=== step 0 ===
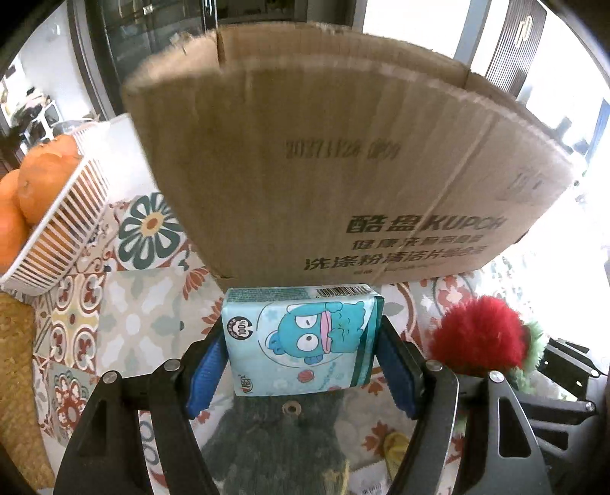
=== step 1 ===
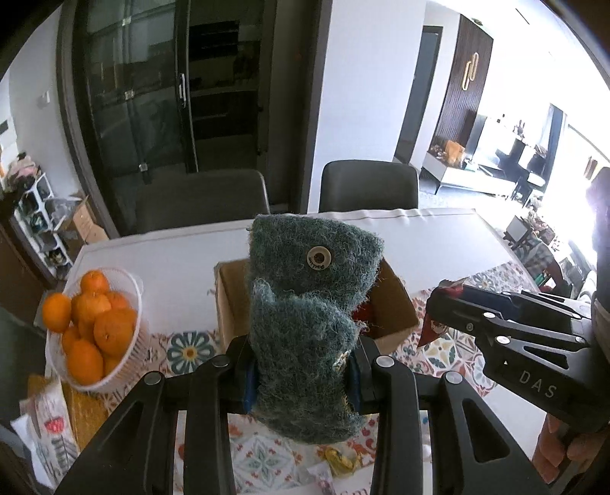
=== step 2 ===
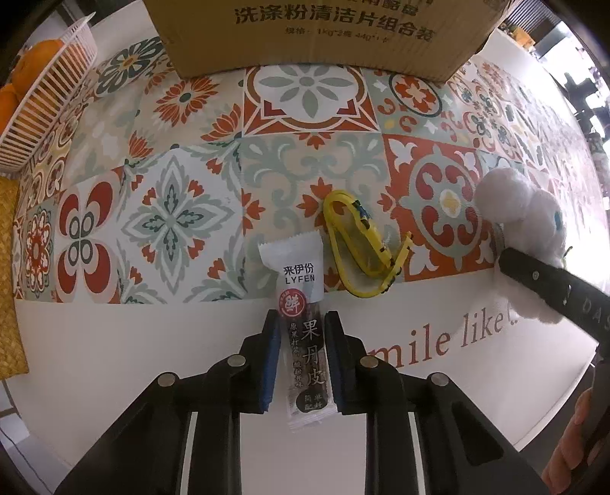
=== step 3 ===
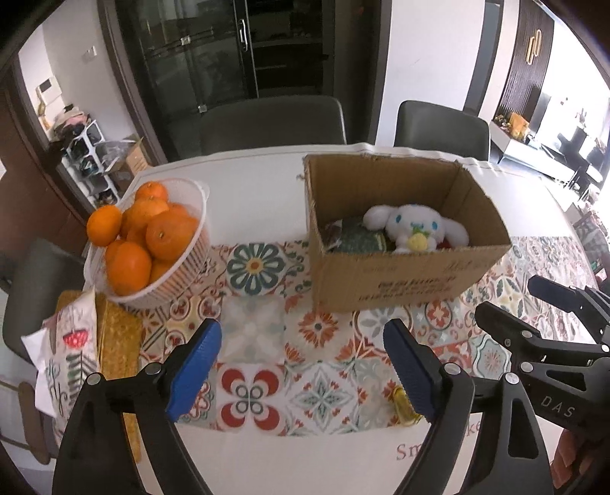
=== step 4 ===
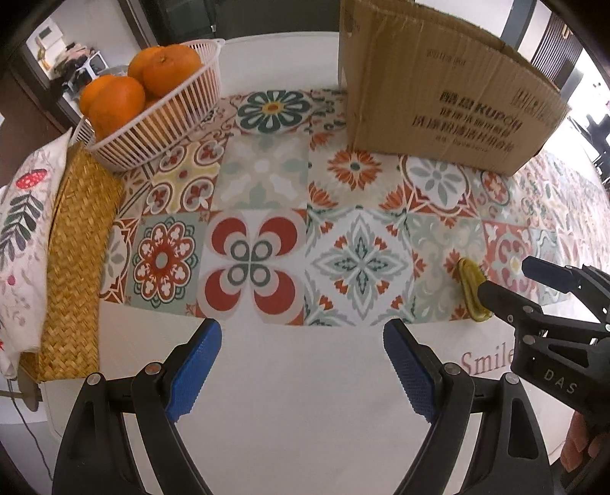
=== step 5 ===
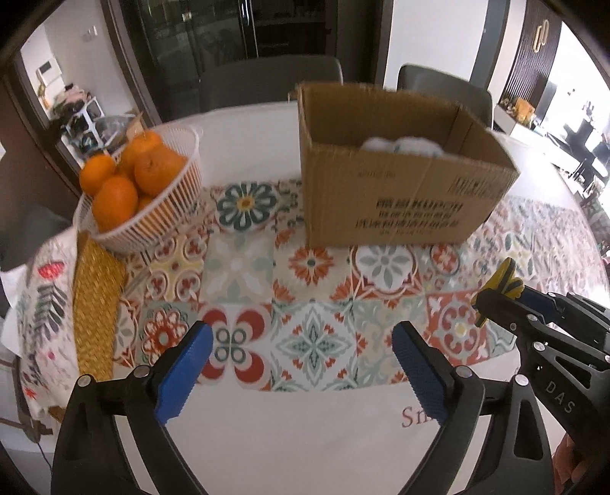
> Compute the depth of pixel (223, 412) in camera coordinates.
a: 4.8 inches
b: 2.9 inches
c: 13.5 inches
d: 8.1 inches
d
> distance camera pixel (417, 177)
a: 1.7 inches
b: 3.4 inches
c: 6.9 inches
c
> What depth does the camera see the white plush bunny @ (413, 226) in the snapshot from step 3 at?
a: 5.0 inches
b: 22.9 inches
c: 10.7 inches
c
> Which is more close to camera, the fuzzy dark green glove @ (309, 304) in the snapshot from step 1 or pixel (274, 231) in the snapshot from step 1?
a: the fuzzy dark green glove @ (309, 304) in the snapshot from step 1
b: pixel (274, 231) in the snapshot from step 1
a
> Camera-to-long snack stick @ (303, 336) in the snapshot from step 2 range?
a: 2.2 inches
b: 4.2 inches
b
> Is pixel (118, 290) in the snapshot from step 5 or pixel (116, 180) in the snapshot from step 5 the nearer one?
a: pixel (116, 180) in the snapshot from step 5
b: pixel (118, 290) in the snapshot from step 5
a
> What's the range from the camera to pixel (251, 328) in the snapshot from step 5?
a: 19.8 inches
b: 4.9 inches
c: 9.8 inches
c
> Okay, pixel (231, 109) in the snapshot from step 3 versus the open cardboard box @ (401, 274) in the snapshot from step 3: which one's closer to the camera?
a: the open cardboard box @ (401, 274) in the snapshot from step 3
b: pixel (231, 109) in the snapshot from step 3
a
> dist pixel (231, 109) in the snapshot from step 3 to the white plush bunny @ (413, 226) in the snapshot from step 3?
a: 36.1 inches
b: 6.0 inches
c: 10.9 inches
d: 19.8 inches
d
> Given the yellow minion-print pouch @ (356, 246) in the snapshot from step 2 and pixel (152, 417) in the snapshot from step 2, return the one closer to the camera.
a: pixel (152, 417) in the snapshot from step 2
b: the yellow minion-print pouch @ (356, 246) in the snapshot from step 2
a
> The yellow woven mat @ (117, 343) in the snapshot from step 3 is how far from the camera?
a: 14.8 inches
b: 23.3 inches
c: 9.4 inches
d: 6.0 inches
c
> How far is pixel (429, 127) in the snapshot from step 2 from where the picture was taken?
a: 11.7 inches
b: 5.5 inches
b
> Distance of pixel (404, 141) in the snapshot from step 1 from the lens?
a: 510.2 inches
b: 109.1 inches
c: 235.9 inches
b
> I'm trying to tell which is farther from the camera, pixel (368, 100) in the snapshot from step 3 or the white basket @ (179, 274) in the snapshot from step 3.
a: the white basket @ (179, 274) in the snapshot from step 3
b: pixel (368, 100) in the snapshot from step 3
b
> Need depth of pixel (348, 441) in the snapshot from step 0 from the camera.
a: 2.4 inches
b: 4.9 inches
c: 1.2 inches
b
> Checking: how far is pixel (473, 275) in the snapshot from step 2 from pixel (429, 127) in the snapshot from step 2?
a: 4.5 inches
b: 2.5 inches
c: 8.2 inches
a
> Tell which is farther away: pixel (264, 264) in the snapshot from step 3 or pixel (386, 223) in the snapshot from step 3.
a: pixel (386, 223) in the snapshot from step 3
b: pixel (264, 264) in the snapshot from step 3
b
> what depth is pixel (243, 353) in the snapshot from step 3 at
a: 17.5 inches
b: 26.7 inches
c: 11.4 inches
c
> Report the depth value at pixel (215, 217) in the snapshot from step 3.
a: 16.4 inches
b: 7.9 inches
a
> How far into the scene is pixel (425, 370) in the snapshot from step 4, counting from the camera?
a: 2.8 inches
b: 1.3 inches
a
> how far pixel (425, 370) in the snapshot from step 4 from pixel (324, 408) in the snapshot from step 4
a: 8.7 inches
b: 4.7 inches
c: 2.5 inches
b
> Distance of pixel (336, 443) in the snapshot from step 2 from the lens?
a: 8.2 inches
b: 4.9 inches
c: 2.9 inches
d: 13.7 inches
b
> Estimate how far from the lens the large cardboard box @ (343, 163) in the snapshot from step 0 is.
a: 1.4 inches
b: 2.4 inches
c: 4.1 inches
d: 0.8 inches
b
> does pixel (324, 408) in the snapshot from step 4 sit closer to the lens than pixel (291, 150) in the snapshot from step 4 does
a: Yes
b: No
a
